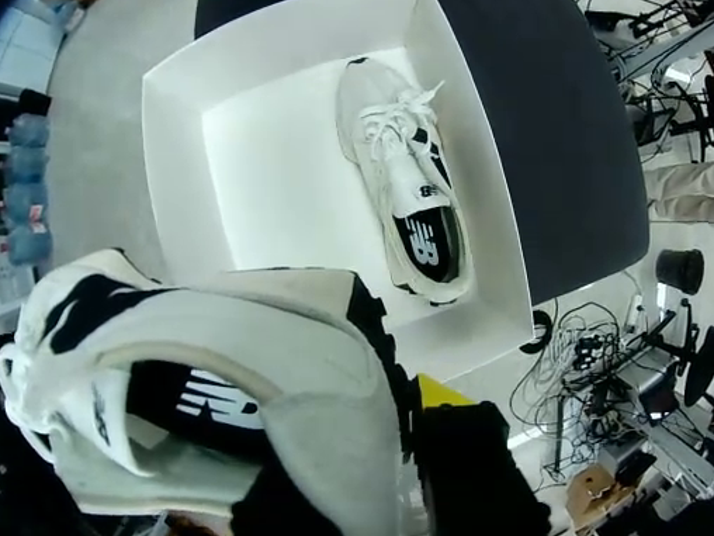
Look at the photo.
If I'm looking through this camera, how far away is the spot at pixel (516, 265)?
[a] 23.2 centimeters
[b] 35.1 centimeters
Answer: [a]
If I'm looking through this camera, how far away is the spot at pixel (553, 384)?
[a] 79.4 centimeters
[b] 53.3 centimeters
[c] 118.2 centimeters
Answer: [c]
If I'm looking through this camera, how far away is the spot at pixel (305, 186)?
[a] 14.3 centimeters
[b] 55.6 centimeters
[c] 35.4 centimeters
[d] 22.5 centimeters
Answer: [c]
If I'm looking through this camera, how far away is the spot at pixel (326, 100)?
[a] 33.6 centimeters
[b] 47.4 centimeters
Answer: [a]
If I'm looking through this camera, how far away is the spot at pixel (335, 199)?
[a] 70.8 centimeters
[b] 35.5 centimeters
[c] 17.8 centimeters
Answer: [b]
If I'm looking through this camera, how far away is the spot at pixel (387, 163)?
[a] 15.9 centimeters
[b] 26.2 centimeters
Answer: [b]
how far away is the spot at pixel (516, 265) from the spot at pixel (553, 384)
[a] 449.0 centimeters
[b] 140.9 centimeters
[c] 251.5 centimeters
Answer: [b]
